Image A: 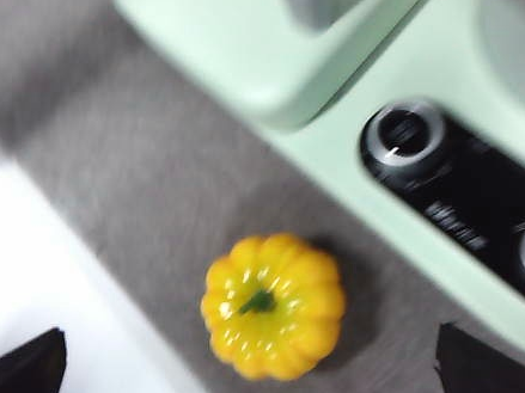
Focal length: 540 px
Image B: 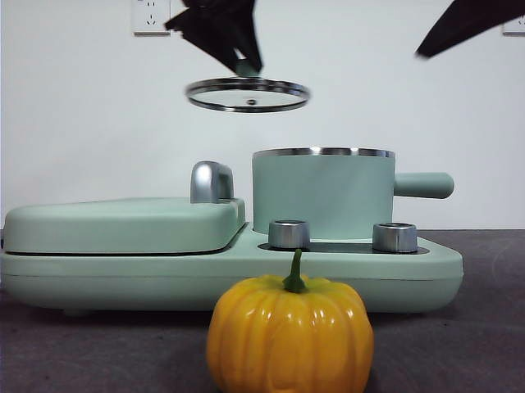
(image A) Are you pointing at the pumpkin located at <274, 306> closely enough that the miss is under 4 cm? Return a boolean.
false
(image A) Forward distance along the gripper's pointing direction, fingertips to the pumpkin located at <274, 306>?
14.1 cm
